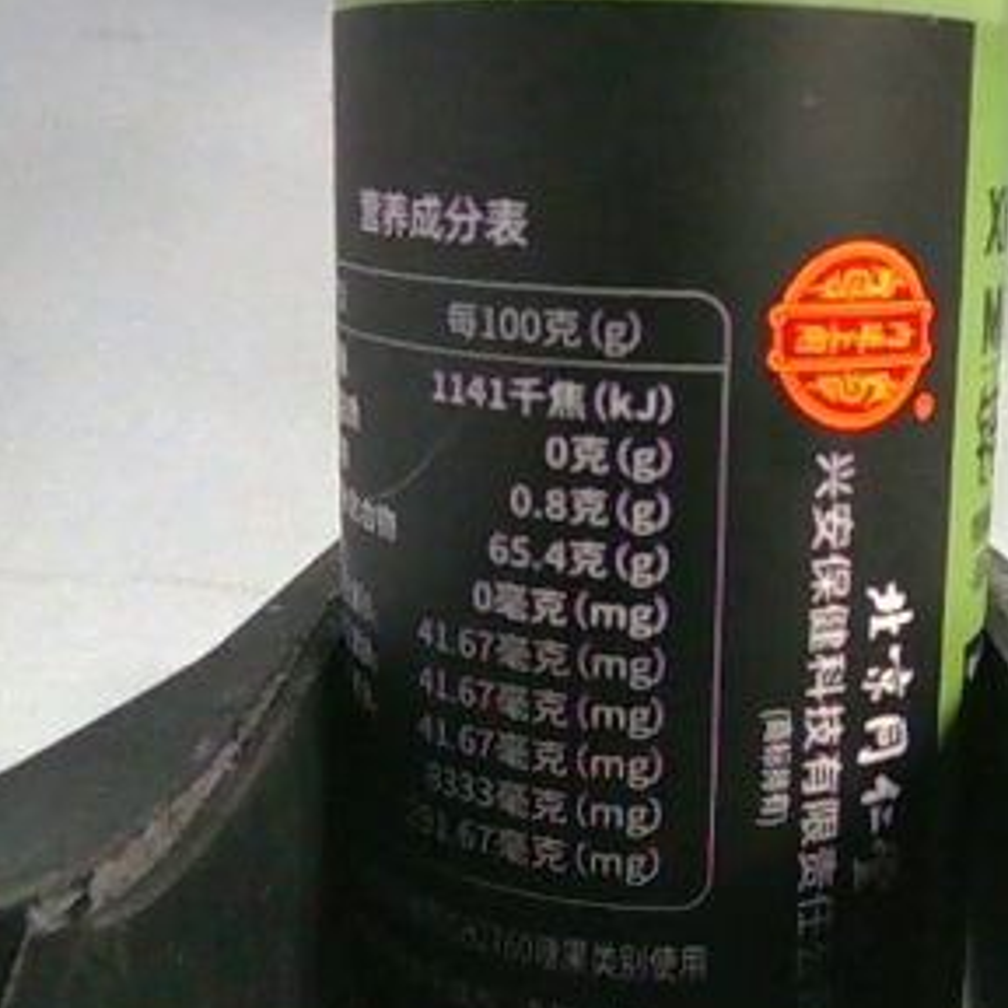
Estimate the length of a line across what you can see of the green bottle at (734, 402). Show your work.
Real size ≈ 4.6 cm
Edges: (340, 385), (990, 414)
Size in pixels = √((990 - 340)² + (414 - 385)²) = 651 px
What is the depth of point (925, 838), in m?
0.11
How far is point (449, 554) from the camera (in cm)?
10.0
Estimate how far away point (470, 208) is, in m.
0.10
